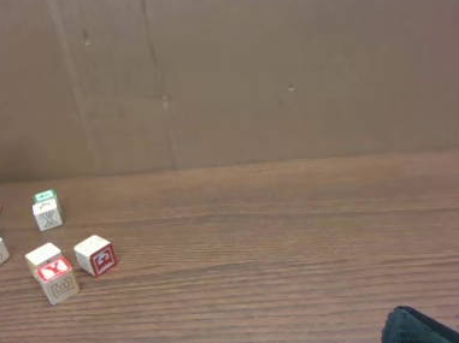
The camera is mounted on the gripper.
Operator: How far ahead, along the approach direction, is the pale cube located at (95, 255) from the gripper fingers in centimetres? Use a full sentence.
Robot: Depth-wise, along the approach, the pale cube located at (95, 255) lies in front of the fingers by 27.1 cm.
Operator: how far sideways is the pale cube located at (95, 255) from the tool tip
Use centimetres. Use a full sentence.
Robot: To line the gripper up with the pale cube located at (95, 255), it needs to move 11.0 cm to the left.
